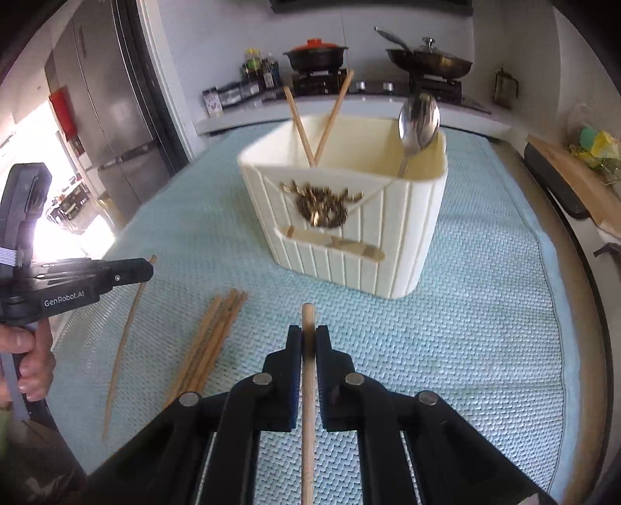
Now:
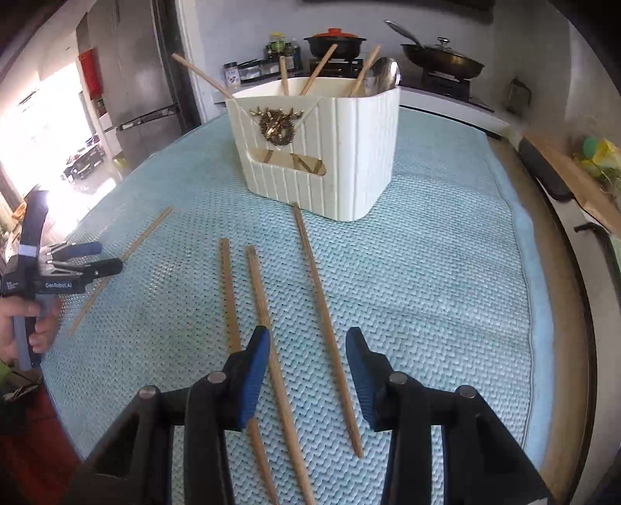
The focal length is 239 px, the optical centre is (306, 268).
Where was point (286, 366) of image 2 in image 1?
hidden
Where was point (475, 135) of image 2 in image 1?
[481, 146]
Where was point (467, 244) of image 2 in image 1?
[508, 296]
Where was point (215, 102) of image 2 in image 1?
[199, 133]
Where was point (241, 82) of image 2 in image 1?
[223, 108]
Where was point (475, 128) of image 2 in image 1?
[477, 135]
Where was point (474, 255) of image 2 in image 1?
[515, 307]
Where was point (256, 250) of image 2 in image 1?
hidden
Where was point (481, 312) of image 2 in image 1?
[525, 367]
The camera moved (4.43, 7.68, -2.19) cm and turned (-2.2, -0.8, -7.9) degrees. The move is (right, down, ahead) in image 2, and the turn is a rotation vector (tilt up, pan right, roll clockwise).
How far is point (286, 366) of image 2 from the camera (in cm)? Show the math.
Same point in image 1: hidden, so can't triangulate
Depth ≈ 15.1 cm
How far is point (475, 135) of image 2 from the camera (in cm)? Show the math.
Same point in image 1: (481, 146)
Lens distortion: too large to triangulate
Depth ≈ 40.7 cm
